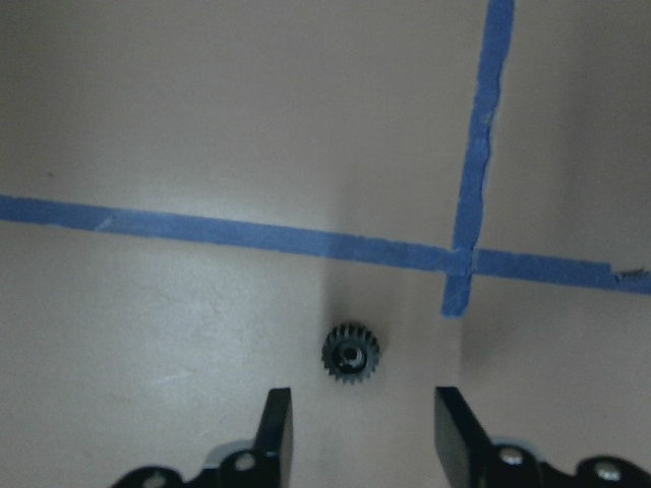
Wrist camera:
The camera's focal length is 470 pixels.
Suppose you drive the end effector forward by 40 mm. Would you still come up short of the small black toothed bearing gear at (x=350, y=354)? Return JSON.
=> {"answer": false}
